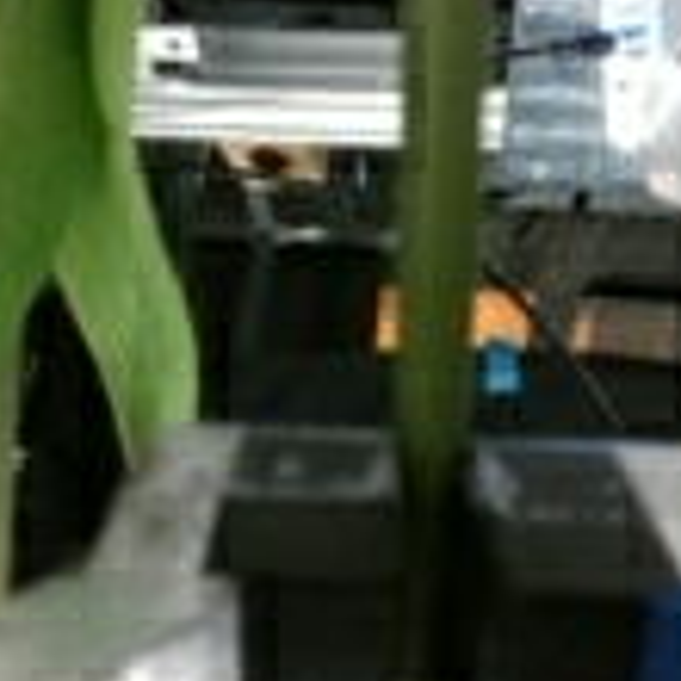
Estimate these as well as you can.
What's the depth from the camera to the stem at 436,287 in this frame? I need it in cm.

6.9 centimeters

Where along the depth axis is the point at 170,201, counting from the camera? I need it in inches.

51.1 inches

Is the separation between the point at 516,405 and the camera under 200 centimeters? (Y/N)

Y

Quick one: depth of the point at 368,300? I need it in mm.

2196 millimeters

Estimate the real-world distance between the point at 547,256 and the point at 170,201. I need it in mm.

1092 millimeters

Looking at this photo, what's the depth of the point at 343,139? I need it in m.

0.646 meters

